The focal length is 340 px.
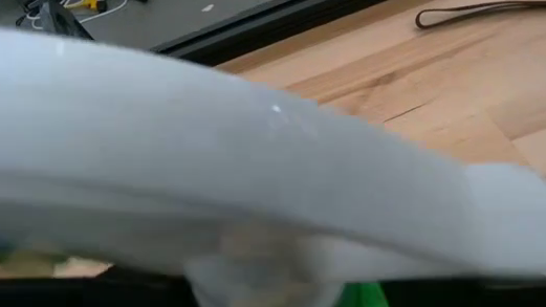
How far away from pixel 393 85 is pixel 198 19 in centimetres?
152.4

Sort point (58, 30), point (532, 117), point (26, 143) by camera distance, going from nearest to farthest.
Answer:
point (26, 143) < point (532, 117) < point (58, 30)

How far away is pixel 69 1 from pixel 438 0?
82.26 inches

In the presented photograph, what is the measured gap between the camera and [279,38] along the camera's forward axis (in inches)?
9.71

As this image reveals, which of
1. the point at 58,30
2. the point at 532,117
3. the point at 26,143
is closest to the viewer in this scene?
the point at 26,143

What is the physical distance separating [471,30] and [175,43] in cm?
20.1

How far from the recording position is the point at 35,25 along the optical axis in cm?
176.5

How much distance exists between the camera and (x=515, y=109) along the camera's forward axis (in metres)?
0.190

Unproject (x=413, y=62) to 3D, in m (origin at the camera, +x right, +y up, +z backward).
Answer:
(0.090, 0.058, -0.217)

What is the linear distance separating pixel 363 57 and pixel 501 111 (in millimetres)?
88

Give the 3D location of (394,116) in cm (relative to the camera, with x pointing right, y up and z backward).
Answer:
(7.2, 2.2, -20.1)

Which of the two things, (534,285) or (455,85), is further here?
(455,85)

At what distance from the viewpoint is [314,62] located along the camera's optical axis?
23.2 centimetres

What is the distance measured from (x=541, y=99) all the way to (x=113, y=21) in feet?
6.126

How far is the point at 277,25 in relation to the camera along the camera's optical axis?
0.793 feet

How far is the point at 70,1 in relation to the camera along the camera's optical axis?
5.874ft

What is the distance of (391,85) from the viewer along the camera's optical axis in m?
0.212

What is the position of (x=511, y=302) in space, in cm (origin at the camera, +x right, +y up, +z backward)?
(3.6, -2.2, -5.0)

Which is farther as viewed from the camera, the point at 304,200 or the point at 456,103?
the point at 456,103

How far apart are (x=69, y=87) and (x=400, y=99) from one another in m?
0.197

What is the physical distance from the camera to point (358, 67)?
0.732 feet

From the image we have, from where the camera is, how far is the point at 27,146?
0.037 meters

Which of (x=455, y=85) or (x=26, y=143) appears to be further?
(x=455, y=85)
